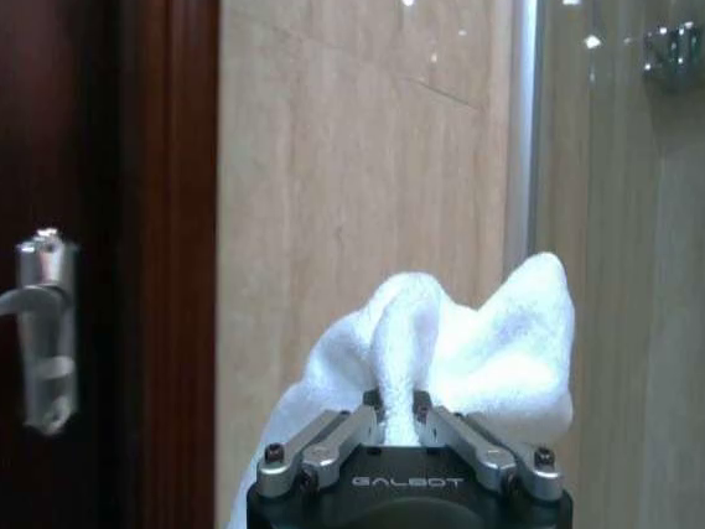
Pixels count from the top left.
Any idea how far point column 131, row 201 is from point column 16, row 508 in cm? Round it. 25 centimetres
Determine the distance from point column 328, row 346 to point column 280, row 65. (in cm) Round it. 29 centimetres
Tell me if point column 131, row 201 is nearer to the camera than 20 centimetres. No
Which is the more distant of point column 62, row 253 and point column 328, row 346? Point column 62, row 253
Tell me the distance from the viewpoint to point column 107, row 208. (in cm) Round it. 40 centimetres
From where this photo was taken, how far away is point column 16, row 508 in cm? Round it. 39 centimetres
